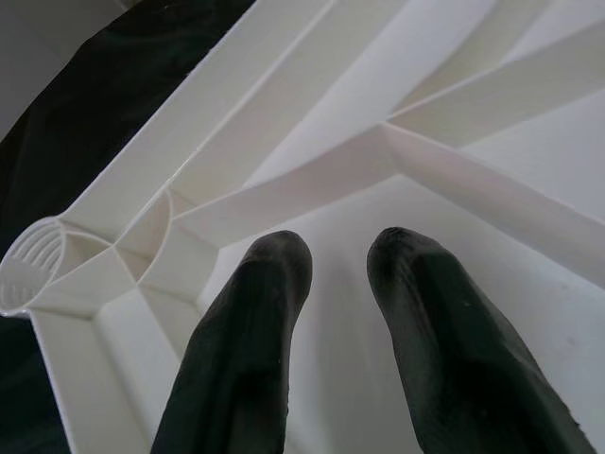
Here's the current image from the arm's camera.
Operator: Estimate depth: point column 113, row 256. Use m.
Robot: about 0.167 metres
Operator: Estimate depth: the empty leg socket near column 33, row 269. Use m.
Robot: about 0.186 metres
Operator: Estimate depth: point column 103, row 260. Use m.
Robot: about 0.168 metres
